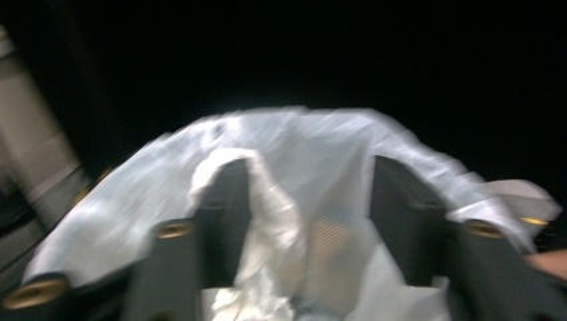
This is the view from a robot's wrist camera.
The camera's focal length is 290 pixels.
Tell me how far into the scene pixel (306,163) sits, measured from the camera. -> 24.0 cm
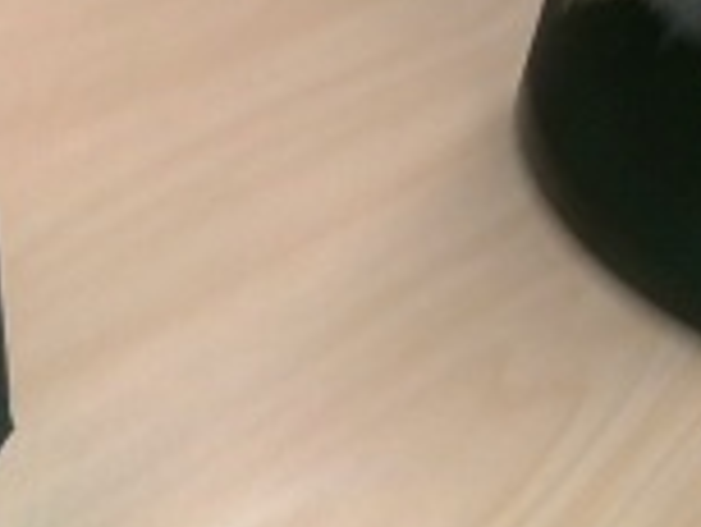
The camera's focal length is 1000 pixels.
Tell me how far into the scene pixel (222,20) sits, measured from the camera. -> 36.2 cm
